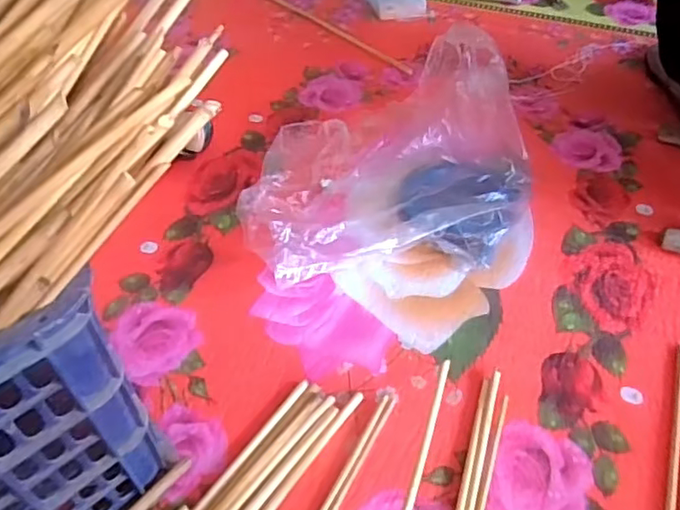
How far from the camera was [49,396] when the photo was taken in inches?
15.68

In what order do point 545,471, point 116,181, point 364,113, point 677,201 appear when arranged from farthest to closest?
1. point 364,113
2. point 677,201
3. point 545,471
4. point 116,181

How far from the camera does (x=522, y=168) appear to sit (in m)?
0.723

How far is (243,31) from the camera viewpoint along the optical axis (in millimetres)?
1121

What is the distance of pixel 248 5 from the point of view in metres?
1.187

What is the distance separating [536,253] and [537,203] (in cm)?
9.0

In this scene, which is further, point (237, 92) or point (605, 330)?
point (237, 92)

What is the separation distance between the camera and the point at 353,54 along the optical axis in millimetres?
1066

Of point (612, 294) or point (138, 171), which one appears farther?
point (612, 294)

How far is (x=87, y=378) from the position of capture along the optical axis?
16.21 inches

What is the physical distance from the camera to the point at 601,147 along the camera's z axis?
85.4cm

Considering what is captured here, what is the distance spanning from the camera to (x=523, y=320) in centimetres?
66.7

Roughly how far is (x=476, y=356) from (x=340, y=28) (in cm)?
74.8

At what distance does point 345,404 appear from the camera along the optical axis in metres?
0.603

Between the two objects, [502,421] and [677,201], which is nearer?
[502,421]

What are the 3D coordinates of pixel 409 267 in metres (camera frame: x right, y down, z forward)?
(0.086, 0.014, 0.721)

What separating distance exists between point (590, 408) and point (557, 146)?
0.423 m

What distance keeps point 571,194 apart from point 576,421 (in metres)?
0.339

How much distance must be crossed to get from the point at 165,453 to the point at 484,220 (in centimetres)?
42.0

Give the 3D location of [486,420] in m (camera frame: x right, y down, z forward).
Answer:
(0.144, 0.161, 0.587)

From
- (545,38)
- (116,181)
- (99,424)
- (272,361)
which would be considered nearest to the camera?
(116,181)

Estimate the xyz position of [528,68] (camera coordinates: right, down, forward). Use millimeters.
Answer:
(332, -328, 1007)

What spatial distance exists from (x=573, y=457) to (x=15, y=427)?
0.470 metres
